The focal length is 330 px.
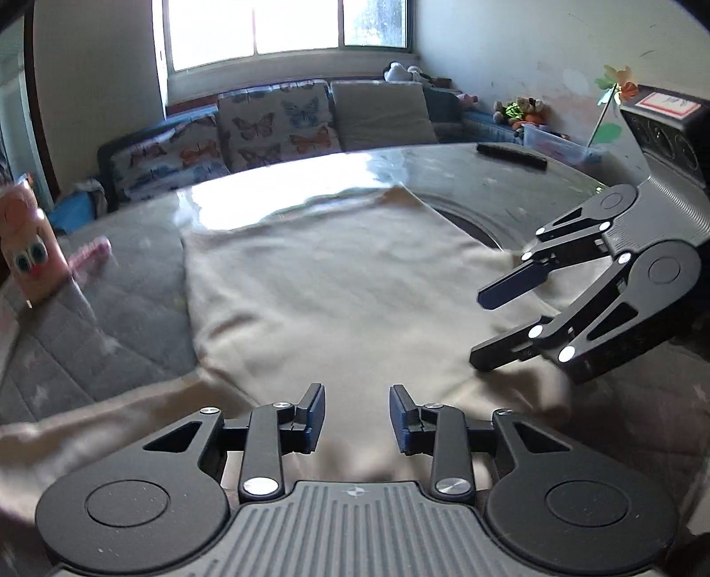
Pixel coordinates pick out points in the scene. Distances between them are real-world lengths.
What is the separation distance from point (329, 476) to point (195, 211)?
405 millimetres

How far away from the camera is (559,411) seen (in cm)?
15.5

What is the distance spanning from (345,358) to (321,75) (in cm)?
267.7

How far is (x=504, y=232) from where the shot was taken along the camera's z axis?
1.155 ft

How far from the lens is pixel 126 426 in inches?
6.29

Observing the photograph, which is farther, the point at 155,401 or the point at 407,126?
the point at 407,126

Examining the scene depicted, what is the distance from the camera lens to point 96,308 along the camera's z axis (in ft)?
0.85

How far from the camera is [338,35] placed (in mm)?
2030

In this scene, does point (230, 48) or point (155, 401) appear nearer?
point (155, 401)

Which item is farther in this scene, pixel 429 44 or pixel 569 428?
pixel 429 44

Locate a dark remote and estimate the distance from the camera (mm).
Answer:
(510, 155), 602 mm

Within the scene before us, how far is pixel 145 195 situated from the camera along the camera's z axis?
1.26 meters

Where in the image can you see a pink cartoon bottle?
(26, 244)

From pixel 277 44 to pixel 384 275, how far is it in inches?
107.38

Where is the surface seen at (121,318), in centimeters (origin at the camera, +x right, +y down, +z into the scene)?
(-21.9, 0.7, 24.8)

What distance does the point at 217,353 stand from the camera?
20.1 cm

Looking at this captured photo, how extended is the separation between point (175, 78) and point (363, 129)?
148.3cm

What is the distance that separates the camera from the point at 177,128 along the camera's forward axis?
4.334ft

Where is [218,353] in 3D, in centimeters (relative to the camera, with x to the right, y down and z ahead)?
(-9.1, 2.8, 20.1)

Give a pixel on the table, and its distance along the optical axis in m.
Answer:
[510,177], 0.507 m

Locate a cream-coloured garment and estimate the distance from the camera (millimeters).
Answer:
(337, 284), 277 millimeters
